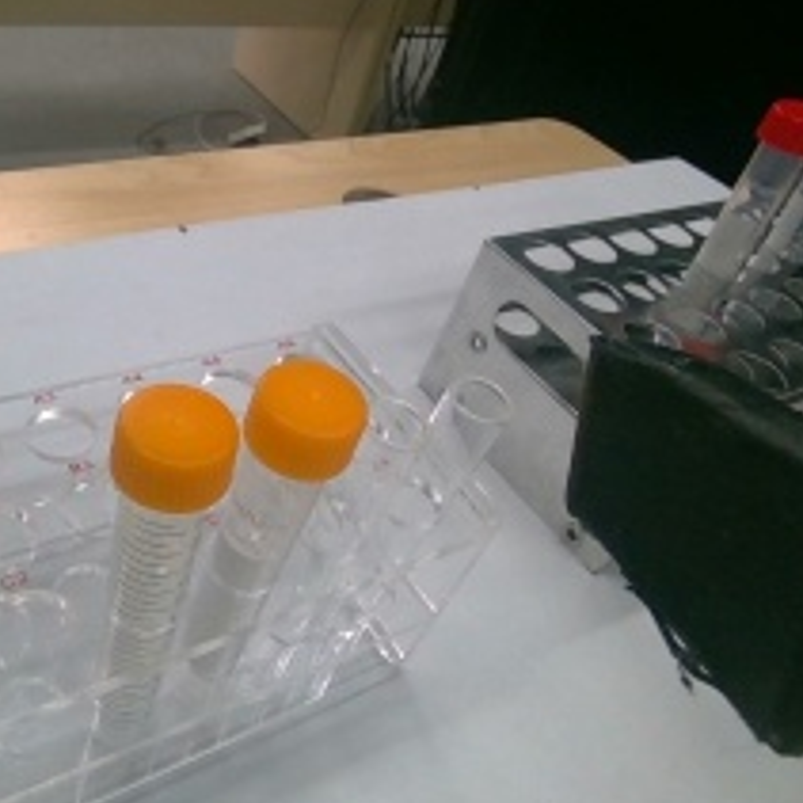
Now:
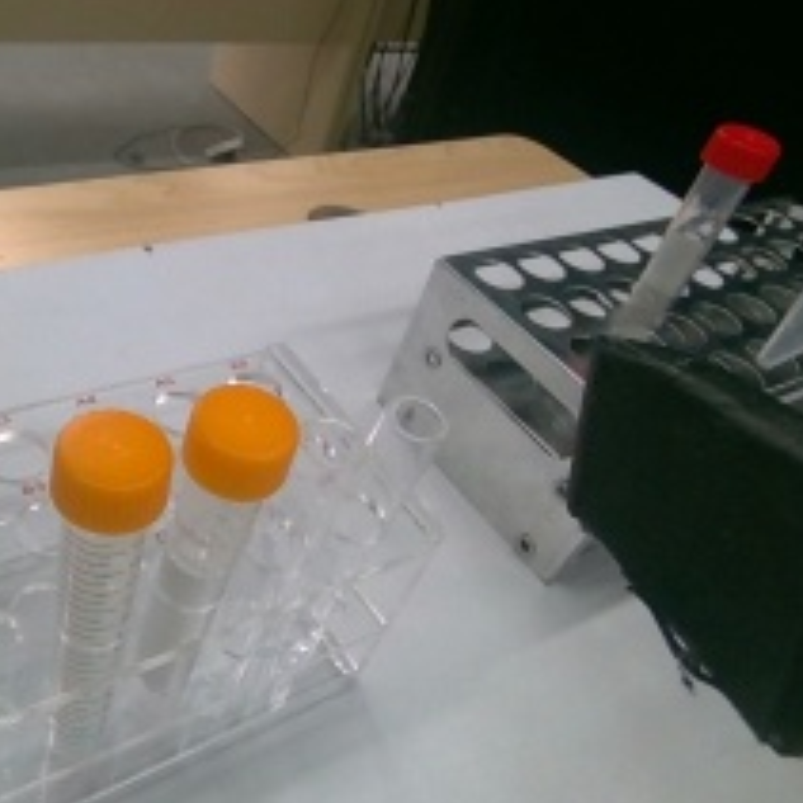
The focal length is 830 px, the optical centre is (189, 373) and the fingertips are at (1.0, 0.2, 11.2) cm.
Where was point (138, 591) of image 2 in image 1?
[193, 573]
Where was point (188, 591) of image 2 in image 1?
[243, 575]
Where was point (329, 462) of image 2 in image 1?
[387, 444]
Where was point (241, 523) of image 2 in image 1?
[299, 504]
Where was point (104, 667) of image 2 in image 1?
[155, 652]
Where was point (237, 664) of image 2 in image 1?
[284, 651]
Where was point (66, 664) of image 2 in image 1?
[116, 647]
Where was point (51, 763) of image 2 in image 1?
[93, 748]
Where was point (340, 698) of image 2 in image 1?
[385, 687]
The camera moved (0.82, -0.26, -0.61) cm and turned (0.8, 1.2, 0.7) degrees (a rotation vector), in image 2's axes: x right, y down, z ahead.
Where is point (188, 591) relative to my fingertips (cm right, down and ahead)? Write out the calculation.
Same point in image 1: (243, 575)
Lens distortion: small
With the camera's turn undone = (243, 575) rotated by (-0.8, -1.2, -0.7) degrees = (228, 587)
Parallax in x = 228 − 188 = 40 px
Pixels from centre = 228 − 189 = 39 px
Depth = (focal length × move right − pixels from centre × move ahead) ÷ parallax = (830 × 0.82 − 39 × (-0.61)) ÷ 40 = (680.6 − (-23.79)) ÷ 40 = 704.39 ÷ 40 = 17.6 cm
Right of the camera = (x − centre x) × depth ÷ focal length = (188 − 189) × 17.6 ÷ 830 = 0.0 cm
Down from the camera = (y − centre y) × depth ÷ focal length = (591 − 373) × 17.6 ÷ 830 = 4.6 cm
From the fingertips = (right, down, depth) − fingertips = (0.0, 4.6, 17.6) − (1.0, 0.2, 11.2) = (-1.0, 4.4, 6.4) cm
Between the fingers? no
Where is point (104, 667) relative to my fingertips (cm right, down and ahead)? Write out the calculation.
Same point in image 1: (155, 652)
Lens distortion: small
With the camera's turn undone = (155, 652) rotated by (-0.8, -1.2, -0.7) degrees = (141, 666)
Parallax in x = 141 − 104 = 37 px
Pixels from centre = 141 − 189 = -48 px
Depth = (focal length × move right − pixels from centre × move ahead) ÷ parallax = (830 × 0.82 − (-48) × (-0.61)) ÷ 37 = (680.6 − 29.28) ÷ 37 = 651.32 ÷ 37 = 17.6 cm
Right of the camera = (x − centre x) × depth ÷ focal length = (104 − 189) × 17.6 ÷ 830 = -1.8 cm
Down from the camera = (y − centre y) × depth ÷ focal length = (667 − 373) × 17.6 ÷ 830 = 6.2 cm
From the fingertips = (right, down, depth) − fingertips = (-1.8, 6.2, 17.6) − (1.0, 0.2, 11.2) = (-2.8, 6.0, 6.4) cm
Between the fingers? no
